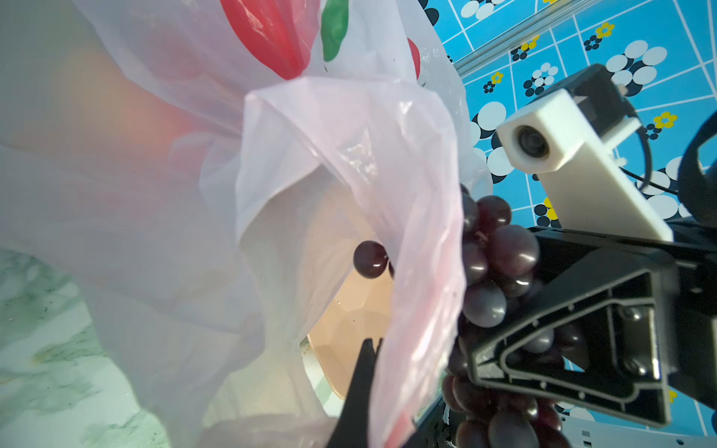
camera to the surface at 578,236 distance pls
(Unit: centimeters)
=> 13.8
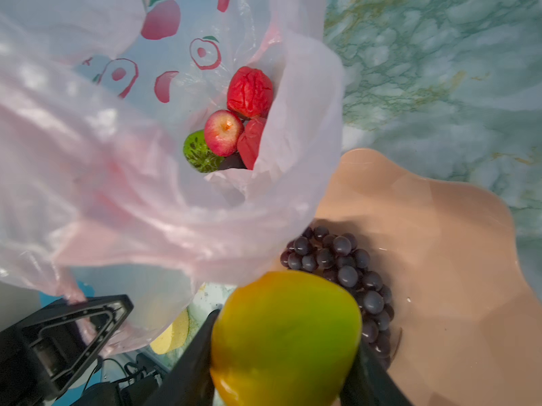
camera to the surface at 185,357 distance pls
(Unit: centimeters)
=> 7.1
